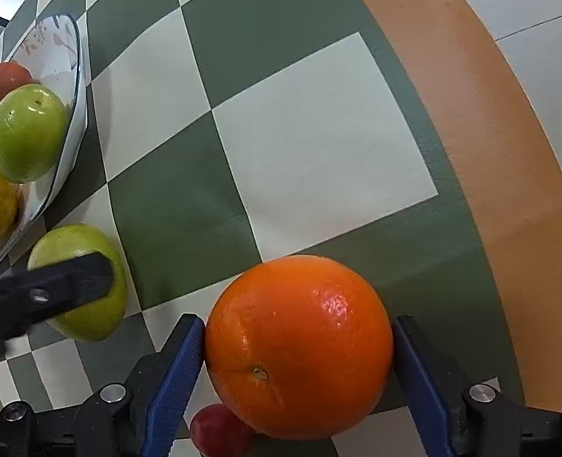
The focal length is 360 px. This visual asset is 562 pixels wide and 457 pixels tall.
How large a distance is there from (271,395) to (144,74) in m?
0.173

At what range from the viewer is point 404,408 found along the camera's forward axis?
0.125 meters

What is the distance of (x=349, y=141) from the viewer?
134 mm

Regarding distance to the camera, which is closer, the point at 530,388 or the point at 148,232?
the point at 530,388

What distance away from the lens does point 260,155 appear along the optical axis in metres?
0.149

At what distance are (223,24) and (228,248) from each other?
10.9 centimetres

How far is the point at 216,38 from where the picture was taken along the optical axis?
0.158 metres

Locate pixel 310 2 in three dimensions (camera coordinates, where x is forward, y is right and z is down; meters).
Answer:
(0.139, 0.012, -0.101)

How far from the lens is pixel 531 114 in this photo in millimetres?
105

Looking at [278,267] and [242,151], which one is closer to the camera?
[278,267]

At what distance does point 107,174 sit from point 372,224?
5.81 inches

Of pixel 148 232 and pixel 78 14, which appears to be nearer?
pixel 148 232

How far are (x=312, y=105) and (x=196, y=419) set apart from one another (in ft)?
0.468

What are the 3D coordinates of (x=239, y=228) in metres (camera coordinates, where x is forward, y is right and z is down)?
(0.153, -0.018, 0.000)

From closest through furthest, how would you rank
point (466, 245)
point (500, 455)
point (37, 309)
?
point (500, 455), point (37, 309), point (466, 245)

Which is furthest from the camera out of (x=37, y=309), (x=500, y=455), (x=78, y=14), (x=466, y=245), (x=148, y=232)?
(x=78, y=14)

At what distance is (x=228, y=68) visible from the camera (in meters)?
0.155

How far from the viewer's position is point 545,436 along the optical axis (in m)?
0.056

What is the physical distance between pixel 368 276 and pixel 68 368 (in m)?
0.220

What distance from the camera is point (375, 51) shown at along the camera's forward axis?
12.8 centimetres

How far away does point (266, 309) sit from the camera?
0.310ft

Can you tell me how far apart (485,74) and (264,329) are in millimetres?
118

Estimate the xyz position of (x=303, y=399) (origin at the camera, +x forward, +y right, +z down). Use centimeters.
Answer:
(8.9, 0.6, 4.6)
